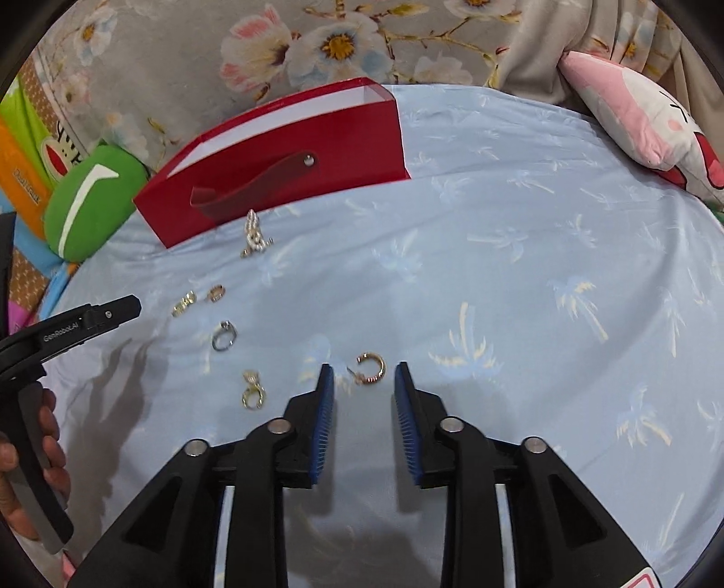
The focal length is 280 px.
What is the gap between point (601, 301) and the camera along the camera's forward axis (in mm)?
140

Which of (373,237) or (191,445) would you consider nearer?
(191,445)

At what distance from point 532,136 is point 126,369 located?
0.596 metres

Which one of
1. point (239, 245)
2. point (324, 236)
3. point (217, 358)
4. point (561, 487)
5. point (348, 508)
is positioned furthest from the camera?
point (239, 245)

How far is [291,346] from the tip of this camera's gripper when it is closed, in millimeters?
63

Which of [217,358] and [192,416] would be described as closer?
[192,416]

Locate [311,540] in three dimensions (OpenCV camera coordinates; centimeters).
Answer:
(-2.5, 11.1, 9.6)

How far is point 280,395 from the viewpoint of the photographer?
0.150 meters

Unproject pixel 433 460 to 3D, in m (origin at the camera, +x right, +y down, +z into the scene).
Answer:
(0.019, 0.044, 0.068)

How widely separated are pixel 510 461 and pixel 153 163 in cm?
88.2

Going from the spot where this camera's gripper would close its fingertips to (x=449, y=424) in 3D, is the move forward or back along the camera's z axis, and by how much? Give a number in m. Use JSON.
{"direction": "back", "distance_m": 0.051}

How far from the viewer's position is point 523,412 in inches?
4.55

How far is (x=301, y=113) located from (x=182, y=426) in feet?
1.566

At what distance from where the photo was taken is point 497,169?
265mm

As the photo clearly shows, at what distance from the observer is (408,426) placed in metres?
0.089

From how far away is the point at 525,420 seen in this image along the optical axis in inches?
4.45

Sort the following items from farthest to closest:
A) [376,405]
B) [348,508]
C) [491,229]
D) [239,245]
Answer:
[239,245] > [491,229] > [376,405] > [348,508]

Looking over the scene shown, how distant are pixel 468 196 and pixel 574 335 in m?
0.160

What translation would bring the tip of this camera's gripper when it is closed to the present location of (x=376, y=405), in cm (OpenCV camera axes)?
(0.6, 1.5, 0.8)

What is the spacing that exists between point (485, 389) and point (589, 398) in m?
0.063

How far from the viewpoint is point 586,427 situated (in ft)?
0.325

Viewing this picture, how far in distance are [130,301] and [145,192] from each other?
0.162 m

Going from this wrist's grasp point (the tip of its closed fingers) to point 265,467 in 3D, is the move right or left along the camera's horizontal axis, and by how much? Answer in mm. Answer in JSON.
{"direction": "left", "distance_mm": 27}

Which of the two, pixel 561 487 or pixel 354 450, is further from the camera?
pixel 354 450

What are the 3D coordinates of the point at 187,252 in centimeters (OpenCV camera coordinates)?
(-20.9, -6.1, 28.2)

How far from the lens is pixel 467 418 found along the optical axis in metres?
0.122

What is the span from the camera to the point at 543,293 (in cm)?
15.6
